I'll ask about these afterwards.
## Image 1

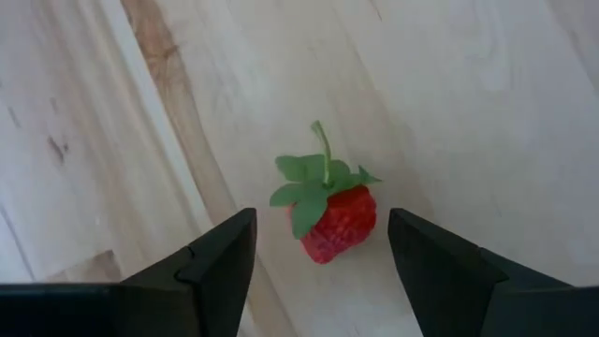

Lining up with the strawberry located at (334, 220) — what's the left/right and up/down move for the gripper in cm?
Lining the jaws up with the strawberry located at (334, 220) requires a translation of 0.1 cm to the right and 0.4 cm up.
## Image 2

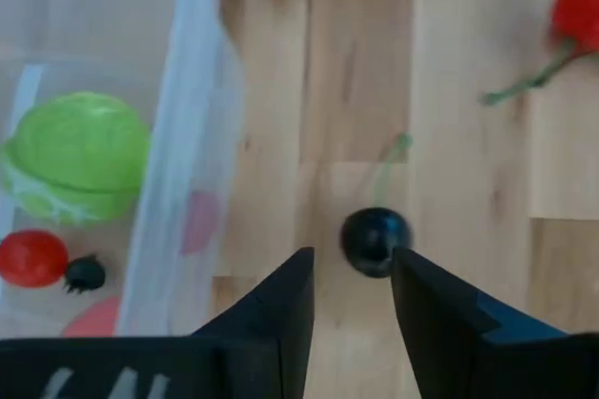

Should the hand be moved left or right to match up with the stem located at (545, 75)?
The side of the gripper that the stem located at (545, 75) is on is the right.
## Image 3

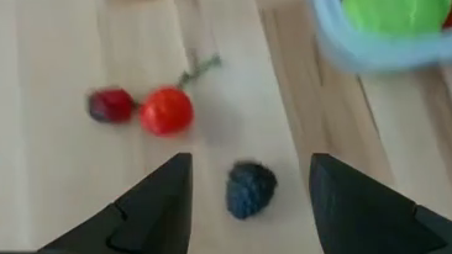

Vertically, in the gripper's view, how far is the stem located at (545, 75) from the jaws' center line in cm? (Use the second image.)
Viewed through the wrist-mounted camera, the stem located at (545, 75) is displaced vertically from the gripper's boresight by 5.3 cm up.
